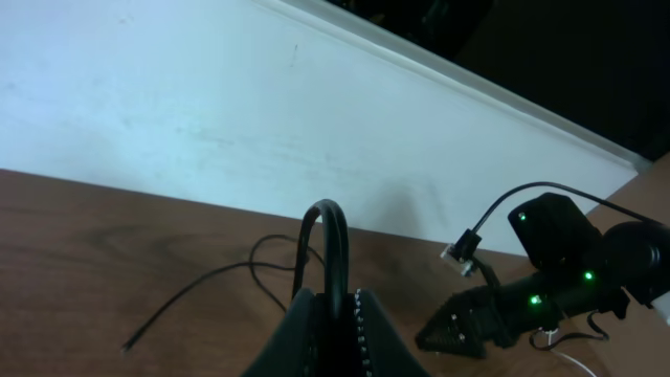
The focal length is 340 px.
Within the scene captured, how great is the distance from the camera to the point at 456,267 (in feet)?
1.384

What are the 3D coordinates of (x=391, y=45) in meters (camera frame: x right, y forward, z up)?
(0.077, 0.490, 0.207)

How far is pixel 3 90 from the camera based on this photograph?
41.8cm

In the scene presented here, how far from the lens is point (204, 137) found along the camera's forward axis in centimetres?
52.0

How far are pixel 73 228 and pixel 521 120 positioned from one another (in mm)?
751

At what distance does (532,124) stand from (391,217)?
33.2 cm

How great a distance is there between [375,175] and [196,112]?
1.085 feet

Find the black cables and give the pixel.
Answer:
[339,251]

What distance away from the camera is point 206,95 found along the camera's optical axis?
0.474 meters

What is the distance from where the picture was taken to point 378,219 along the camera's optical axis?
0.752m

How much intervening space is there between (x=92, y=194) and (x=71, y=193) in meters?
0.026

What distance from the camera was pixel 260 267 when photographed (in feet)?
1.873

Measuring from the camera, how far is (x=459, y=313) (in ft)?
1.195

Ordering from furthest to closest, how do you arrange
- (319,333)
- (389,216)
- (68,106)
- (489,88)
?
(389,216) > (489,88) > (68,106) > (319,333)

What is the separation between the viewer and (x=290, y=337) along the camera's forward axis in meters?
0.068

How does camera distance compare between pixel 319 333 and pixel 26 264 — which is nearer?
pixel 319 333

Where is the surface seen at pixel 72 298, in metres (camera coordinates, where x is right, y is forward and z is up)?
(-0.326, 0.414, -0.135)

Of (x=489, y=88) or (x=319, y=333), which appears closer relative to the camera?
(x=319, y=333)
